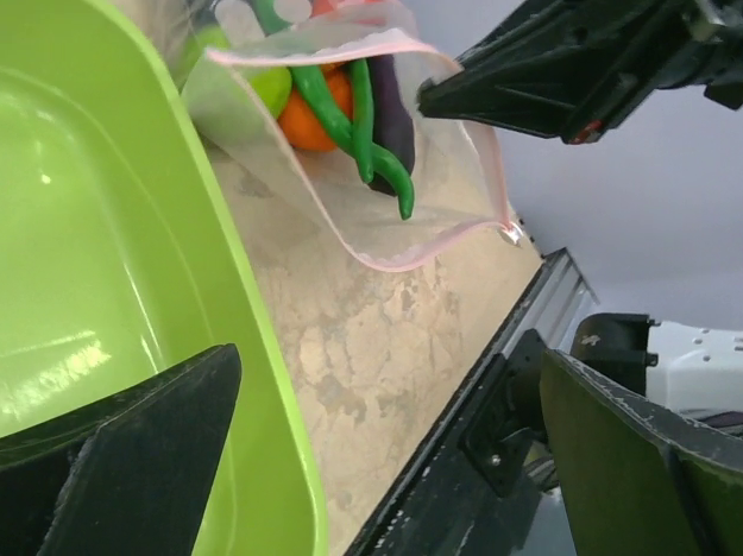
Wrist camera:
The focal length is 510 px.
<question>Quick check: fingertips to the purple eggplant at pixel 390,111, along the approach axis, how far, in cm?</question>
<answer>27.3 centimetres</answer>
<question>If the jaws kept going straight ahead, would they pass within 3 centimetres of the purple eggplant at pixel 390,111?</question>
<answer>no</answer>
